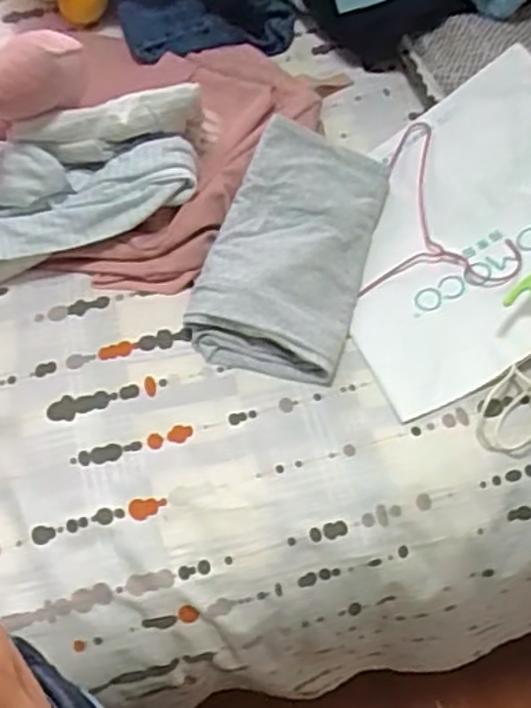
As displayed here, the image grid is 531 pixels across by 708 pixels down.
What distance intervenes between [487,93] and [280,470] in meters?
0.510

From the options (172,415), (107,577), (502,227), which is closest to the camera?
(107,577)

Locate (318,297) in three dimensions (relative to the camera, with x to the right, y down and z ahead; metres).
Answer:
(0.053, -0.055, 0.779)

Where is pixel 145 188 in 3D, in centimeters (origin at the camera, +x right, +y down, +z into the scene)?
(-12.5, -17.1, 81.4)

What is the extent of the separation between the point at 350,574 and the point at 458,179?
439mm

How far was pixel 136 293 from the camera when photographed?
825 mm

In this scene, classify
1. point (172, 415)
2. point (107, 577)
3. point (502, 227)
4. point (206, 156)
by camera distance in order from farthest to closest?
point (206, 156) → point (502, 227) → point (172, 415) → point (107, 577)

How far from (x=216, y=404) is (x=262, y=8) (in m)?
0.649

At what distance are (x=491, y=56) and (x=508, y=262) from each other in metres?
0.283

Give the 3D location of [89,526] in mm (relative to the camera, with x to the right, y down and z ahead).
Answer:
(-157, 154, 681)

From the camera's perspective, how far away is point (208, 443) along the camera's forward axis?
28.48 inches

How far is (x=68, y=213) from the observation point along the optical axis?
0.818m

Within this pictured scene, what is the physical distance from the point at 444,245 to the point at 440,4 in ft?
1.200

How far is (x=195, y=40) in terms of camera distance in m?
1.084

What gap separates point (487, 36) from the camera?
0.953m

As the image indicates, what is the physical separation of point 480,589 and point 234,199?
0.470m

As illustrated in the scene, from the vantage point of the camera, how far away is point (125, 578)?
2.170 feet

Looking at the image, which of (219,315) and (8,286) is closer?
(219,315)

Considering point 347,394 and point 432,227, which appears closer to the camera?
point 347,394

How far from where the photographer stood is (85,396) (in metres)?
0.748

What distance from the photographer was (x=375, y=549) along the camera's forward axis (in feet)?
2.256

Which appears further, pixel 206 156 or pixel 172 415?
pixel 206 156

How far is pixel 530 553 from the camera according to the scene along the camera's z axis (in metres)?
0.734
